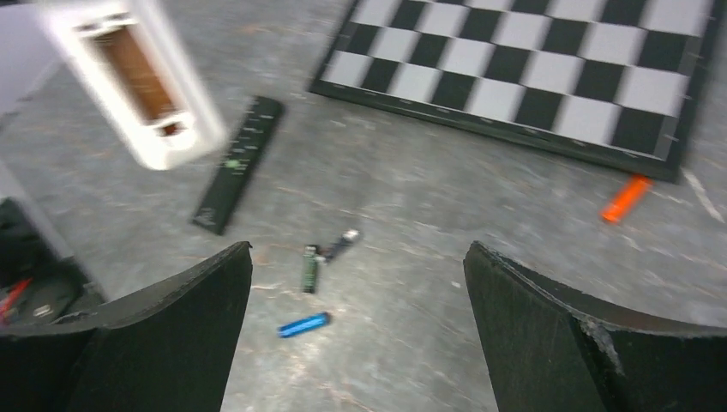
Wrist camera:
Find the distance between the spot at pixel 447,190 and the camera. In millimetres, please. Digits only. 319
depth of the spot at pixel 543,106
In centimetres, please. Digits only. 29.5
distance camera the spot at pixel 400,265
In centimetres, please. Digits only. 31.0
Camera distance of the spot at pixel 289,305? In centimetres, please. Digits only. 32.6
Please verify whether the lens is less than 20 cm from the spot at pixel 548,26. no
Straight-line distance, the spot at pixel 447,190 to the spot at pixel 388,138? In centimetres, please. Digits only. 7.6
